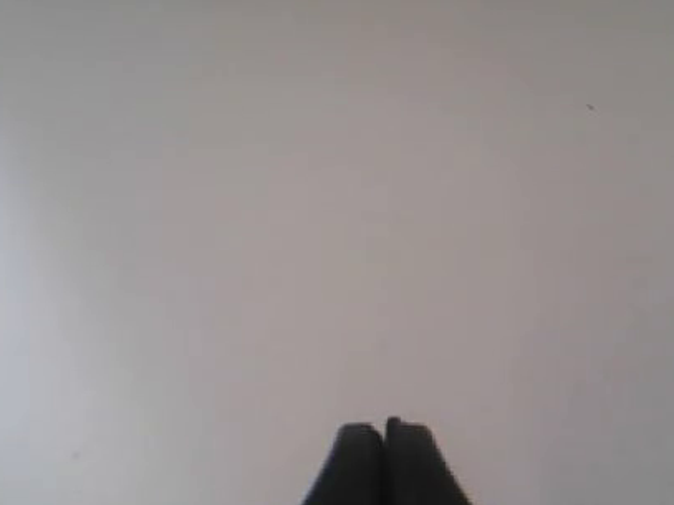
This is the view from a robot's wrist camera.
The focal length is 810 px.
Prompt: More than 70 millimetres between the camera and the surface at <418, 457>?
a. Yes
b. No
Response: a.

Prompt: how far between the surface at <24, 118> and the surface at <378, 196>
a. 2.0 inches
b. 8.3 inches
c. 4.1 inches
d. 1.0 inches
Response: b.

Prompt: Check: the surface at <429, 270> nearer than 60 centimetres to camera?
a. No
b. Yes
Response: b.

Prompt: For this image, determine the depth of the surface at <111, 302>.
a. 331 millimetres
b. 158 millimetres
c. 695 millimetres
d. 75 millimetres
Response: a.

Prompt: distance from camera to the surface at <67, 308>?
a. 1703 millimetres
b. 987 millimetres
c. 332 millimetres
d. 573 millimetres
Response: c.

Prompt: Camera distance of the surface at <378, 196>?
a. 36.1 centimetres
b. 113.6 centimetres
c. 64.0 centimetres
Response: a.

